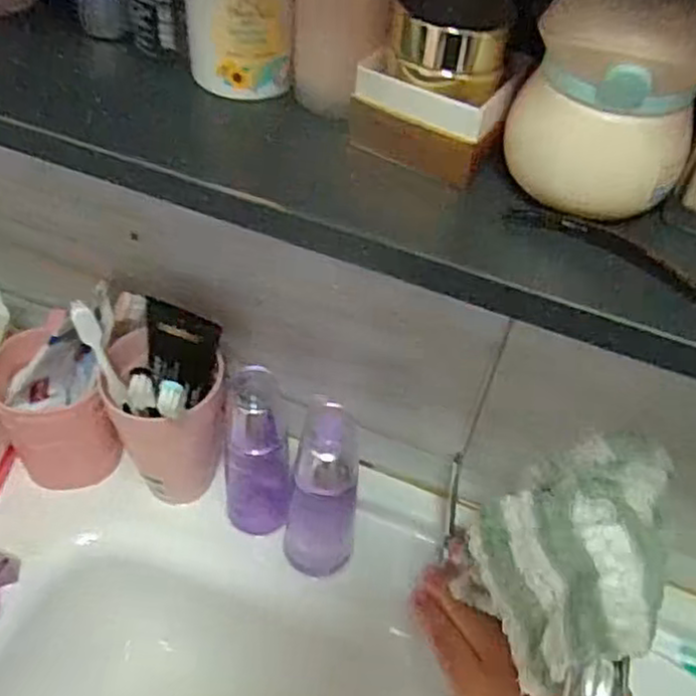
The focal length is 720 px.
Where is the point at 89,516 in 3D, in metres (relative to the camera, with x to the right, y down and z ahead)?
(-0.199, 0.129, 0.552)

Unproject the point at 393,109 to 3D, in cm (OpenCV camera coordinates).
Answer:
(1.7, -9.1, 27.4)

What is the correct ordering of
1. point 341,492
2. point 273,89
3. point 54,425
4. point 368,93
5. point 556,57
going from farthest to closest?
point 54,425, point 341,492, point 273,89, point 368,93, point 556,57

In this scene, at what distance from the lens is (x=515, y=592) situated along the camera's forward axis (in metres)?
0.330

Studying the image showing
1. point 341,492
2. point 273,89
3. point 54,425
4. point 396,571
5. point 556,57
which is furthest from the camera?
point 396,571

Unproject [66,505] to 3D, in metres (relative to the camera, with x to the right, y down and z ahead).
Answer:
(-0.216, 0.121, 0.552)

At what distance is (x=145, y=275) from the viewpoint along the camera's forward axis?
1.655 ft

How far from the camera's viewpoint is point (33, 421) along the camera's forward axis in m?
0.507

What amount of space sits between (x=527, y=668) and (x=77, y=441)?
363mm

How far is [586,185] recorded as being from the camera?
25.9 centimetres

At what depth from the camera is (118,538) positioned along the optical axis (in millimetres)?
560

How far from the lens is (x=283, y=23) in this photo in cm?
28.7

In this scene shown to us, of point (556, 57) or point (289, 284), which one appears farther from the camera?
point (289, 284)

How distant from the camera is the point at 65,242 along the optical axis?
57.0 cm

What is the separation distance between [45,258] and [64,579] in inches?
9.94

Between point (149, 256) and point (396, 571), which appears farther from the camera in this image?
point (396, 571)

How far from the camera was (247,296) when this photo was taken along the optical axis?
0.501 metres

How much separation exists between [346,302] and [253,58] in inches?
8.96

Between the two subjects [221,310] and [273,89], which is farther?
[221,310]

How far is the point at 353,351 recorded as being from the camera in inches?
19.95

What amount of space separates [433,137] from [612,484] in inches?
6.92

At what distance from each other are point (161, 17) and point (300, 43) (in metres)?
0.066

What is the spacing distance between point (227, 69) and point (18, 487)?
0.405 m
